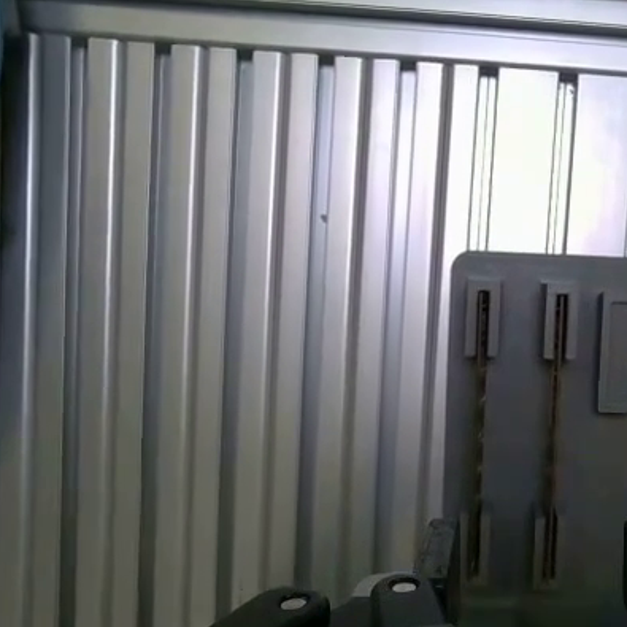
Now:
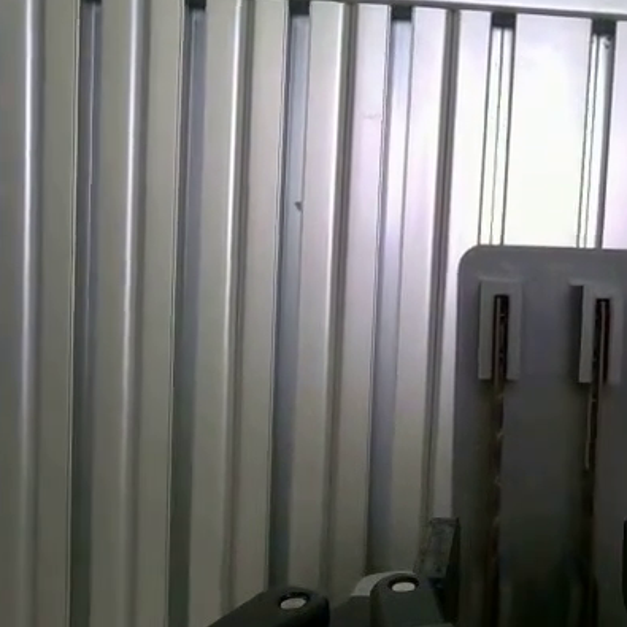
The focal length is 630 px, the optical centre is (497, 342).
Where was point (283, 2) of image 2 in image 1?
[314, 57]
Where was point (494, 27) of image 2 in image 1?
[481, 77]
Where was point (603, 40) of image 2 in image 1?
[569, 88]
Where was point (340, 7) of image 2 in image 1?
[359, 61]
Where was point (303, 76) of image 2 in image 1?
[329, 116]
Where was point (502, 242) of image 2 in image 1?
[486, 248]
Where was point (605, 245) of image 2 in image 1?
[568, 251]
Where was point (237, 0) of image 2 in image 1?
[277, 56]
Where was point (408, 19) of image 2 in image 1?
[413, 71]
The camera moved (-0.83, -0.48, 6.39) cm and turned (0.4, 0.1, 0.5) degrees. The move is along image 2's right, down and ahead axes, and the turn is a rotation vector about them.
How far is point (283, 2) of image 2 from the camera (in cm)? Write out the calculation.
Same point in image 1: (314, 57)
Lens distortion: small
Without the rotation = (314, 57) rotated by (-0.4, -0.1, -0.5) degrees = (311, 64)
Shift in y = 64 - 2 = 62 px
Pixels from centre = 64 - 342 = -278 px
Depth = (focal length · move down - pixels from centre · move ahead) / shift = (630 · (-0.48) - (-278) · 6.39) / 62 = (-302.4 - (-1776.42)) / 62 = 1474.02 / 62 = 23.8 cm
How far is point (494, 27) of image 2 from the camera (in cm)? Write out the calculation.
Same point in image 1: (481, 77)
Lens distortion: small
Without the rotation = (481, 77) rotated by (-0.4, -0.1, -0.5) degrees = (478, 82)
Shift in y = 82 - 27 = 55 px
Pixels from centre = 82 - 342 = -260 px
Depth = (focal length · move down - pixels from centre · move ahead) / shift = (630 · (-0.48) - (-260) · 6.39) / 55 = (-302.4 - (-1661.4)) / 55 = 1359 / 55 = 24.7 cm
